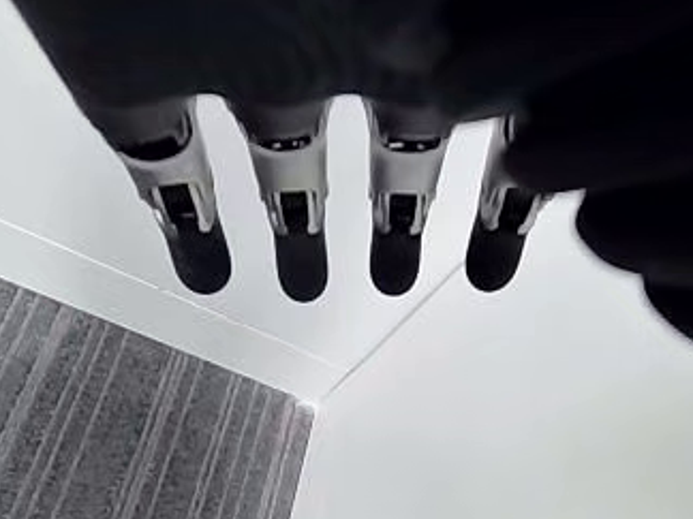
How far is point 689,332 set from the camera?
81 mm

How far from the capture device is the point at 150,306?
0.67 m

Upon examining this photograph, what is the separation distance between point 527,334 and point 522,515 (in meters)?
0.12

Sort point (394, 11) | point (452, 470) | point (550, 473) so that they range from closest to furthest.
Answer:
1. point (394, 11)
2. point (550, 473)
3. point (452, 470)

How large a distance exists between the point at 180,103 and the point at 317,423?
66.3 cm

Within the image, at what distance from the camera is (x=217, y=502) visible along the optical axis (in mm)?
651

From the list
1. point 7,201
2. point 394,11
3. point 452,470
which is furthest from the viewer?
point 7,201

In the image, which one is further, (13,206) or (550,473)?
(13,206)

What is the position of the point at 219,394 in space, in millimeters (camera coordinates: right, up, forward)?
(-144, -150, 720)

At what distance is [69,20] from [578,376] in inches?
12.02

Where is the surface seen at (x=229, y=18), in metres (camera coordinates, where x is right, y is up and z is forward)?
(-0.012, 0.025, 0.075)

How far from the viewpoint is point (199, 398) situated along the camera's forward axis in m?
0.71

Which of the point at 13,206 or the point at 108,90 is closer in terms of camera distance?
the point at 108,90

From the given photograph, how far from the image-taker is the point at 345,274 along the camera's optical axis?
579 mm

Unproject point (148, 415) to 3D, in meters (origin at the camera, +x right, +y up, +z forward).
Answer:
(-0.208, -0.163, 0.674)

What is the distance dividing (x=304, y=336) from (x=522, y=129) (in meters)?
0.60

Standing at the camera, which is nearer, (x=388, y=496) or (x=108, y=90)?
(x=108, y=90)

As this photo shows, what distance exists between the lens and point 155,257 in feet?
2.01

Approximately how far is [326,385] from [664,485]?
0.50 metres

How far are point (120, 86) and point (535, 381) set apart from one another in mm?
321

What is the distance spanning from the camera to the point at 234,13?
0.247ft

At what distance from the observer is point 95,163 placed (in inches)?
20.78

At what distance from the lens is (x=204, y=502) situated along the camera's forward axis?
646 mm
